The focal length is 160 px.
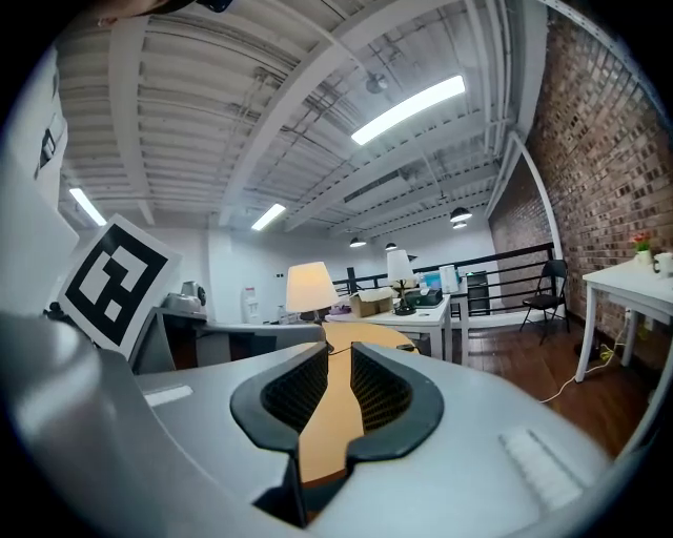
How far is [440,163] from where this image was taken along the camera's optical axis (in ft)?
7.776

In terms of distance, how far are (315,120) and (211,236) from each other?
3237 millimetres

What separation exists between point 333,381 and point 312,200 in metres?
3.767

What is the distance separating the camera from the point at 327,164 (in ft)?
8.114

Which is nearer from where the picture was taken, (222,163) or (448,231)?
(222,163)

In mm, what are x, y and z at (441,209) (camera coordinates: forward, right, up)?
(4219, 3174, 1669)

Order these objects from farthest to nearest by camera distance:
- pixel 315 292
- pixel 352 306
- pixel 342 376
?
1. pixel 352 306
2. pixel 315 292
3. pixel 342 376

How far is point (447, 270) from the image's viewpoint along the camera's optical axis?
45.35 inches

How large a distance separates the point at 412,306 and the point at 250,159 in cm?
227.5

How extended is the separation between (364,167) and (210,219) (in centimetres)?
357.2

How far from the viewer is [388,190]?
3.004 meters

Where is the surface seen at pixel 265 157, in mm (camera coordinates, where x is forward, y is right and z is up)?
(1997, -1088, 1612)

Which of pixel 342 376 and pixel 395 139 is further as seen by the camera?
pixel 395 139

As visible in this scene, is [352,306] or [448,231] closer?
[352,306]

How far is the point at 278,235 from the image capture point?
449.8cm

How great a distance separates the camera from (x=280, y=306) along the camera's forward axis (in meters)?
4.165

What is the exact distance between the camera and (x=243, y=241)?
3.715 metres

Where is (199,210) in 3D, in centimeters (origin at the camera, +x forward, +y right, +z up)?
(282.8, -316.2, 121.7)

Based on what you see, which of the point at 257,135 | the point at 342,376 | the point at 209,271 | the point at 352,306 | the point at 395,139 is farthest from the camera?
the point at 209,271

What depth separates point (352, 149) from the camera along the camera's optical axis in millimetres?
2189

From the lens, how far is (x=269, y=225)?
4320 millimetres

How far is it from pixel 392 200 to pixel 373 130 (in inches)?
121.95

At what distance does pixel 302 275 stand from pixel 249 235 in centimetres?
406.1
